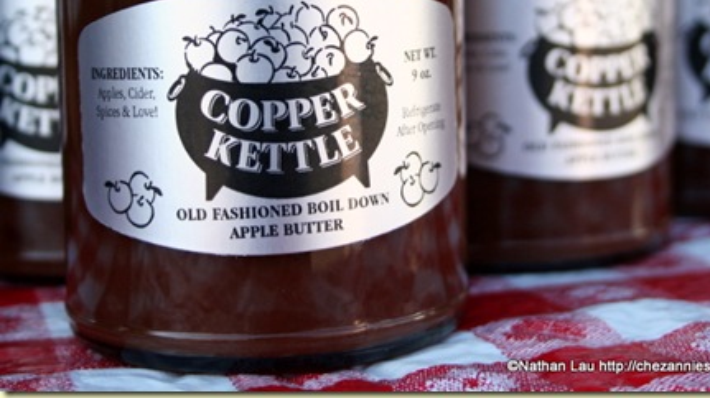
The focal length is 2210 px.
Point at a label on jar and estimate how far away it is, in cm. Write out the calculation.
Pixel: (270, 115)
Edge pixels: (83, 132), (455, 99)
Apparent size = √((455 - 83)² + (132 - 99)²) = 373 px
Actual size ≈ 6.8 cm
Depth = focal length · actual size / apparent size = 2210 · 6.8 / 373 = 40.3 cm
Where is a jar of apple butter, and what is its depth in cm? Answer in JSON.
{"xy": [262, 87], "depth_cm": 39.7}
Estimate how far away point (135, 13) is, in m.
0.400
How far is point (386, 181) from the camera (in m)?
0.408
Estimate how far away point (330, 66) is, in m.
0.401
